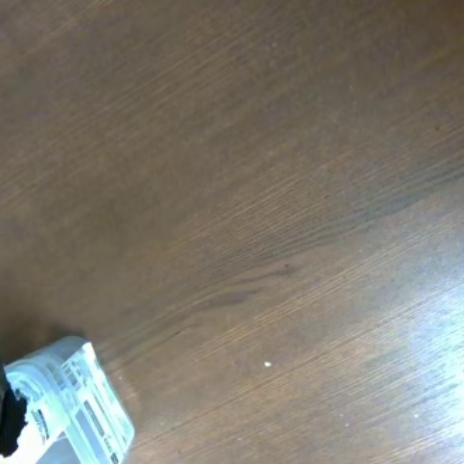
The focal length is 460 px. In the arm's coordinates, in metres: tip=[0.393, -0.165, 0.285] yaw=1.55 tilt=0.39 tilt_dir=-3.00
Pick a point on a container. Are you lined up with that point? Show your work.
Container: pixel (76, 436)
Spot straight below the gripper: (251, 239)
Offset right in the image ≈ -0.117 m
Offset up in the image ≈ -0.128 m
Image right, in the arm's axes = (cos(yaw), sin(yaw)) = (cos(1.55), sin(1.55)) = (0.021, 1.000)
Image up, in the arm's axes = (-sin(yaw), cos(yaw)) = (-1.000, 0.021)
Move = offset right × image right + offset up × image up = -0.117 × (0.021, 1.000) + (-0.128) × (-1.000, 0.021) = (0.126, -0.120) m
Goal = tip + move = (0.393, -0.165) + (0.126, -0.120) = (0.519, -0.285) m
Distance to move = √(0.126² + (-0.120)²) = 0.174 m
Lined up (within 0.02 m)? 0.174 ≥ 0.02, so no
